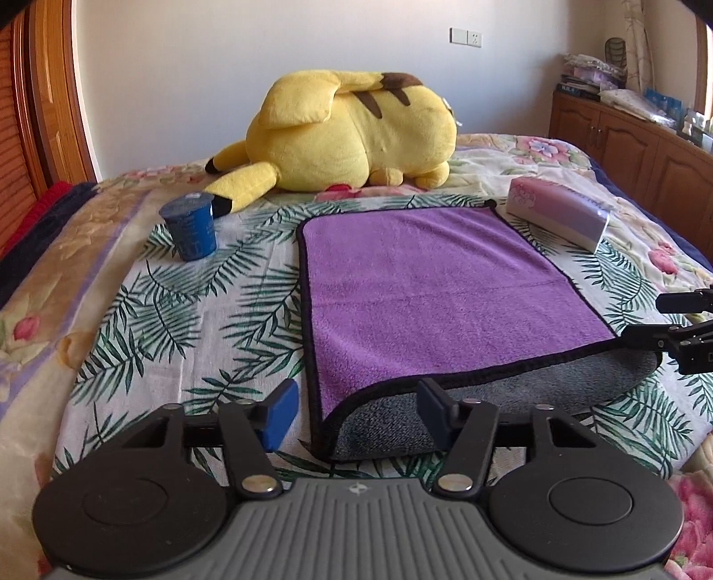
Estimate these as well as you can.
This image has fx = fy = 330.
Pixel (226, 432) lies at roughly 78 millimeters from the camera.
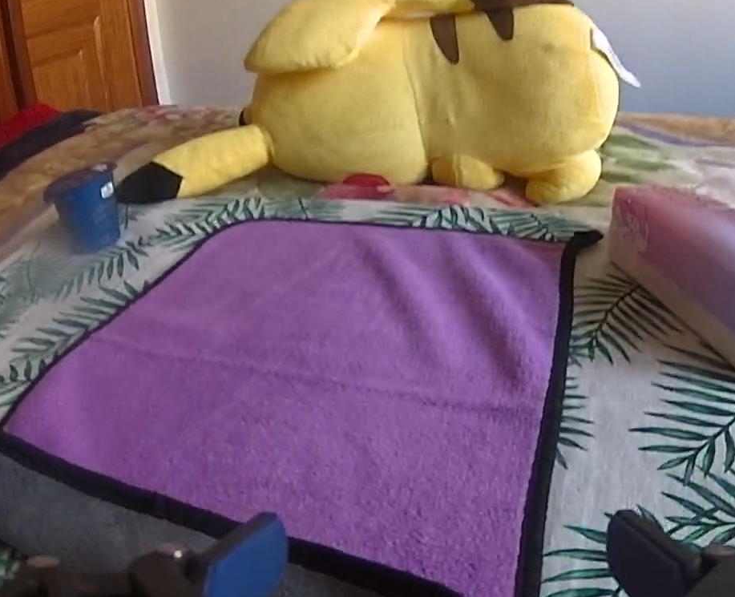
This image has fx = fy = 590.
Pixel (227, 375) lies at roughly 295 millimeters from the camera.
